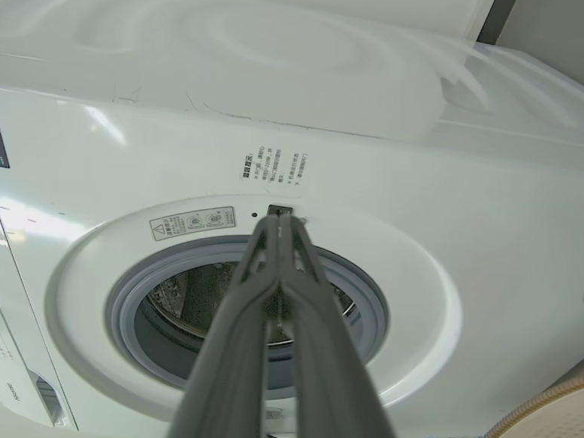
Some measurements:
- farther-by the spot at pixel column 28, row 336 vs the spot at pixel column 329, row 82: 7 cm.
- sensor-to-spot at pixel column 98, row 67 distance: 29 cm.
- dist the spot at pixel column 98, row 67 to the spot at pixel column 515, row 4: 88 cm.
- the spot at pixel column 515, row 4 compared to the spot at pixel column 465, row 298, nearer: The spot at pixel column 465, row 298.
